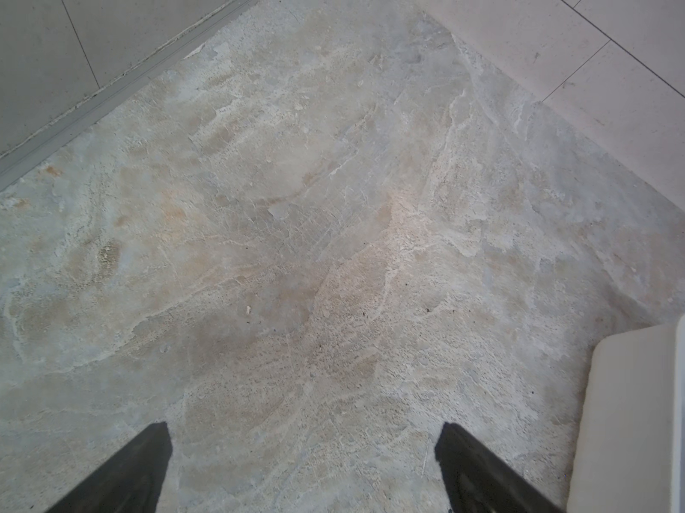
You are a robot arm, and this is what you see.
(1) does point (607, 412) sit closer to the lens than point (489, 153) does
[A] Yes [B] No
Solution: A
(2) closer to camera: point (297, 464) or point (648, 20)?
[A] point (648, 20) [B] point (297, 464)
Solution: B
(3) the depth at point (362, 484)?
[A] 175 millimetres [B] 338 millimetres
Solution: A
